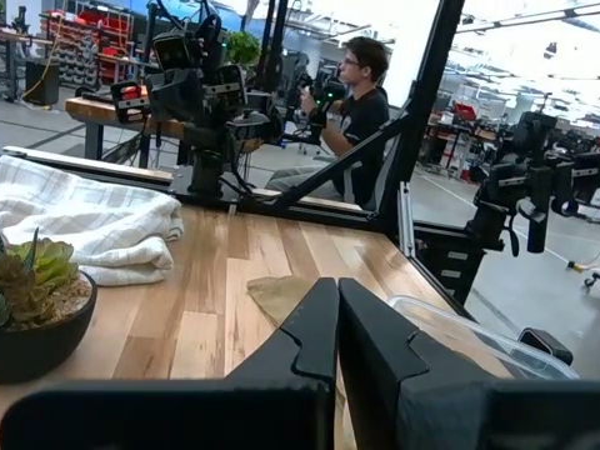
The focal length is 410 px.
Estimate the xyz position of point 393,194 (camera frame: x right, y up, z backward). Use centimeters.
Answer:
(18.7, 6.1, -81.1)

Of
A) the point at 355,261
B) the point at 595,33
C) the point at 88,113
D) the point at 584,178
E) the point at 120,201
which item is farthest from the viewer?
the point at 595,33

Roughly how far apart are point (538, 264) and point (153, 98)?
4422mm

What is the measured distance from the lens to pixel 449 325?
0.389 m

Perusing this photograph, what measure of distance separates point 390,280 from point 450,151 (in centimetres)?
482.8

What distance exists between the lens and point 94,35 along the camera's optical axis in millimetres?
4753

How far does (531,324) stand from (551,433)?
10.332 ft

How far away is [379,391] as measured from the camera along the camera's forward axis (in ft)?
0.223

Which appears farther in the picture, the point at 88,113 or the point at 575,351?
the point at 575,351

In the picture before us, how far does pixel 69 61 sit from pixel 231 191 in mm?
5265

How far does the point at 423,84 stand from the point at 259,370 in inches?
30.26

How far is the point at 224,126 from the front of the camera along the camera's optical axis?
69.6cm

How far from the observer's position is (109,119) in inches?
63.06

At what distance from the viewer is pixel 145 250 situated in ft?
1.510

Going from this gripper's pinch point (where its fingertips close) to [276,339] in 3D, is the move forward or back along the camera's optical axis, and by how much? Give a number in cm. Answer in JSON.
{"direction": "back", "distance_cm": 3.9}

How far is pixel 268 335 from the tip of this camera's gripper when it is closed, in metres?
0.327

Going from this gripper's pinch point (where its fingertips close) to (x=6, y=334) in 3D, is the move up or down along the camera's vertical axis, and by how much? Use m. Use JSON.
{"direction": "down", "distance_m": 0.050}

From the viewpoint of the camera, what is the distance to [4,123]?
4.137 m

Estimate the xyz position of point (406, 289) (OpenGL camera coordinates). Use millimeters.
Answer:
(160, -97, -605)

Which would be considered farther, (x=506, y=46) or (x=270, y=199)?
(x=506, y=46)

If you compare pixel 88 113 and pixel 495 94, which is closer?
pixel 88 113

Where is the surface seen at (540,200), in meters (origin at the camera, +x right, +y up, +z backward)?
(0.454, 0.046, -0.753)

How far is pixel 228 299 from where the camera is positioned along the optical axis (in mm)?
469

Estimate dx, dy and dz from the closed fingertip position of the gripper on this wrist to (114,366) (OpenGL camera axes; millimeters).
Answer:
(-165, -97, -224)

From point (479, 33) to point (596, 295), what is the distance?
10.381 feet

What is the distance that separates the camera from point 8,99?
506.7cm

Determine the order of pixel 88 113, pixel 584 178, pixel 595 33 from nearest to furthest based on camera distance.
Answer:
pixel 584 178 < pixel 88 113 < pixel 595 33
